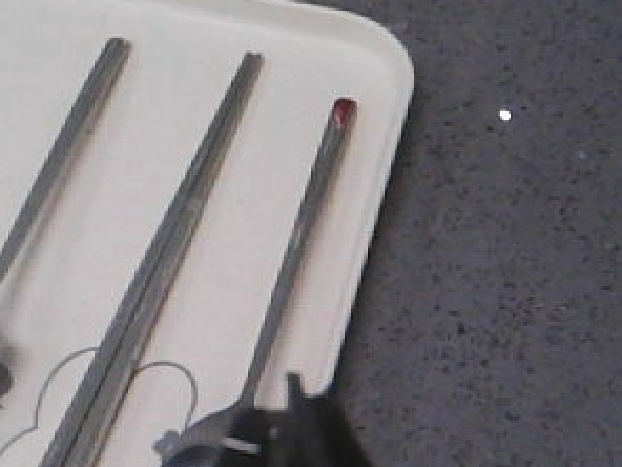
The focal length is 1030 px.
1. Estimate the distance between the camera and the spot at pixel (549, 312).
About 34.2 centimeters
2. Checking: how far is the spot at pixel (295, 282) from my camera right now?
About 34.4 centimeters
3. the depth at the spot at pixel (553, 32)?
About 41.9 centimeters
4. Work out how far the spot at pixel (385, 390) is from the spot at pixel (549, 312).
About 6.2 centimeters
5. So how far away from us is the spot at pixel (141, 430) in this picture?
About 31.2 centimeters
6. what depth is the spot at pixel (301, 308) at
About 33.8 centimeters
